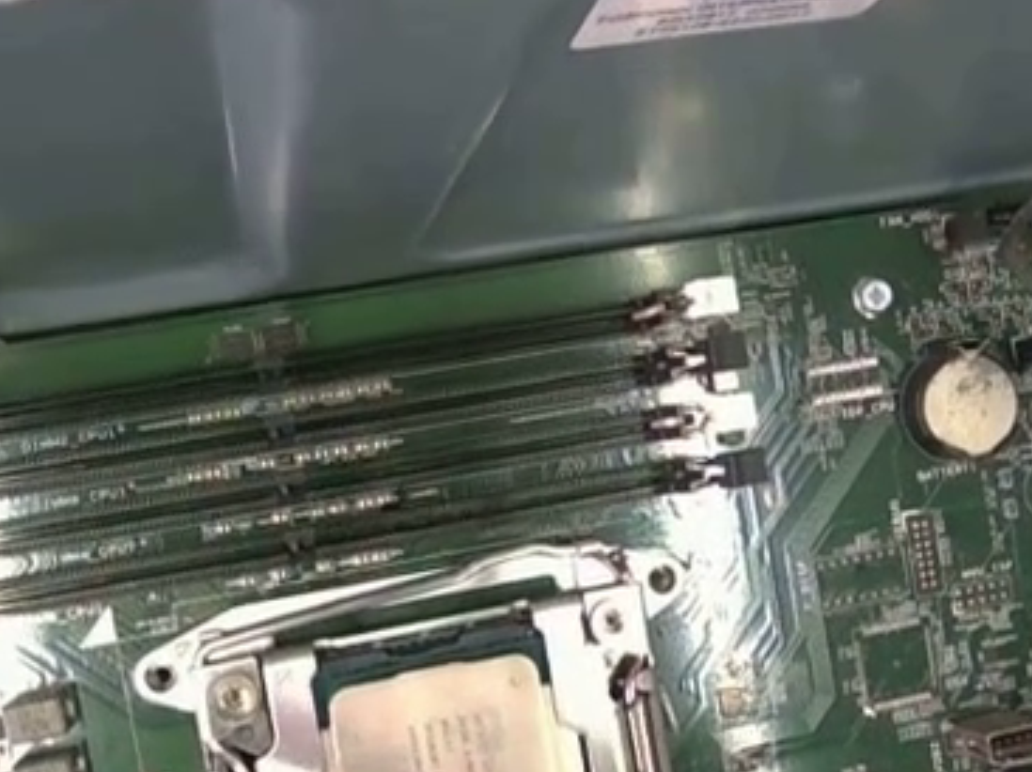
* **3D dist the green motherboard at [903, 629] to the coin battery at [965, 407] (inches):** 2
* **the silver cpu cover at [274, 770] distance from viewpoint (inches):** 8
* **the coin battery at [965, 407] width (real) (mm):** 23
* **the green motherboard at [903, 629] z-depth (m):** 0.22
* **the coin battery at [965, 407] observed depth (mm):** 215
